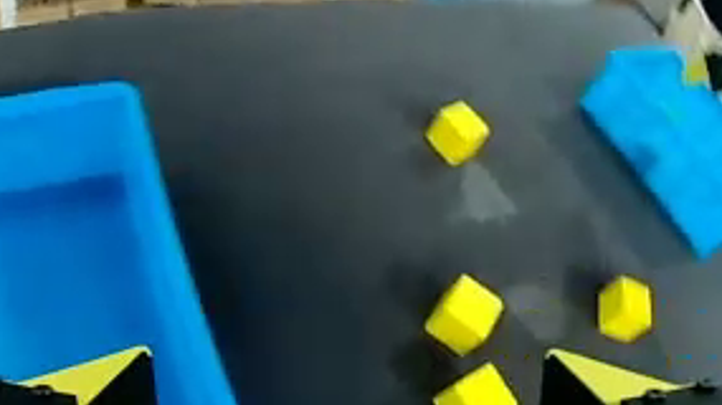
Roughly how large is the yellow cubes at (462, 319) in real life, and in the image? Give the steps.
Actual span ≈ 4.1 cm
Endpoints: (446, 344), (484, 287)
Apparent span = √((484 - 446)² + (344 - 287)²) = 69 px
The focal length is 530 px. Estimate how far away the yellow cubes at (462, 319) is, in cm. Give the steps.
Distance from the camera = focal length × actual span / apparent span = 530 × 4.1 / 69 = 31.5 cm
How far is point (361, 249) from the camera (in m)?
0.34
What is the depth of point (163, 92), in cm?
37.5
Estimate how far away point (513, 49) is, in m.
0.57
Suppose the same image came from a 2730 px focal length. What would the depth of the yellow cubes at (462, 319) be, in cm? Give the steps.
Distance from the camera = focal length × actual span / apparent span = 2730 × 4.1 / 69 = 162.2 cm
